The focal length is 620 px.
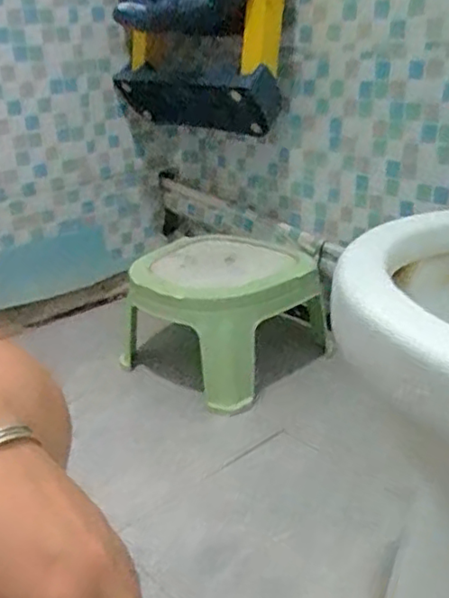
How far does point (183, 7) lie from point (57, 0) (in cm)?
24.9

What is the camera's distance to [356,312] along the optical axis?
0.39 metres

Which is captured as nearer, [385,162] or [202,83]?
[385,162]

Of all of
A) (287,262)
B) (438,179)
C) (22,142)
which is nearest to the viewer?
(438,179)

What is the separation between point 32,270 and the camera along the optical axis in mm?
1244

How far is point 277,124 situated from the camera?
3.892 ft

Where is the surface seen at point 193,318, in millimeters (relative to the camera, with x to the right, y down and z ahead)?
(-48, 30, 955)

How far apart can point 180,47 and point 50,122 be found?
0.959 feet

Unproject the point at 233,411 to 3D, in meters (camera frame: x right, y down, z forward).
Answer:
(0.015, 0.177, 0.973)

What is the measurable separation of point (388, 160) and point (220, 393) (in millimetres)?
473

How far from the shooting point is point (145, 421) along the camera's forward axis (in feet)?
3.78

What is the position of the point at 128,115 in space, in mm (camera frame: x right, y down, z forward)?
(-205, -392, 1337)

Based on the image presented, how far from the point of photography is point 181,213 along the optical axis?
1415 mm

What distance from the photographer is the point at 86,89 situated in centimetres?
125.9

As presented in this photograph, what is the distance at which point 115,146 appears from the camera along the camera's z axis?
134.1cm

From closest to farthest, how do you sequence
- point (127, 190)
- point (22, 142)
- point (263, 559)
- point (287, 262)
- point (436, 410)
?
point (436, 410) < point (263, 559) < point (287, 262) < point (22, 142) < point (127, 190)

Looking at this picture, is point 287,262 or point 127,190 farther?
point 127,190

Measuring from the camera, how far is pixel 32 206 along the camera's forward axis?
1245 mm

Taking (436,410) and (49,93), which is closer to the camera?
(436,410)

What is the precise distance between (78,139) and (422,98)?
0.67 metres

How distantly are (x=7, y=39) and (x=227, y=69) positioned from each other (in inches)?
15.66

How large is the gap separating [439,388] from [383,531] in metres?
0.46

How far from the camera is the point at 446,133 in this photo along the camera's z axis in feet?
3.15
